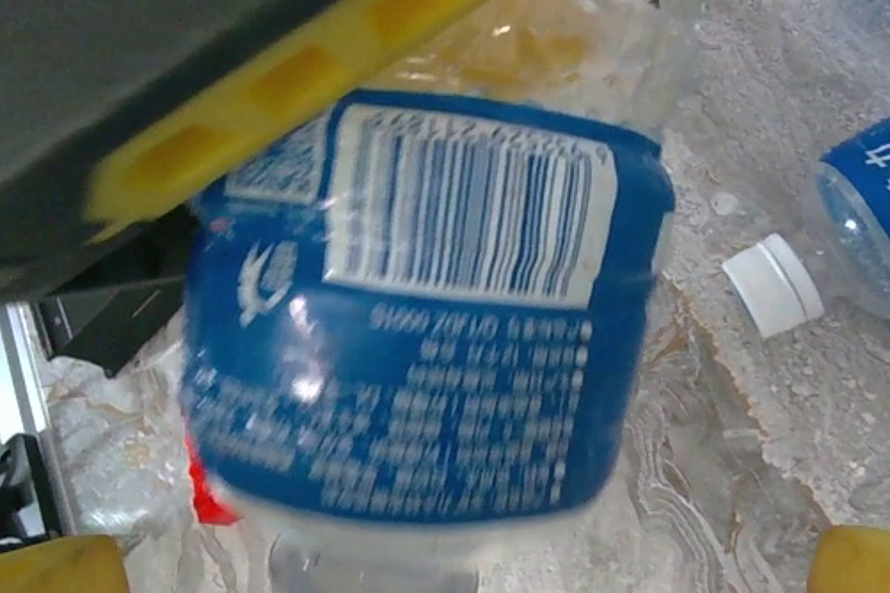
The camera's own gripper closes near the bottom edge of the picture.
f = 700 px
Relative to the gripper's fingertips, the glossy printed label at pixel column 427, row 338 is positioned 0.4 centimetres left, 4.3 centimetres up and 1.6 centimetres back.
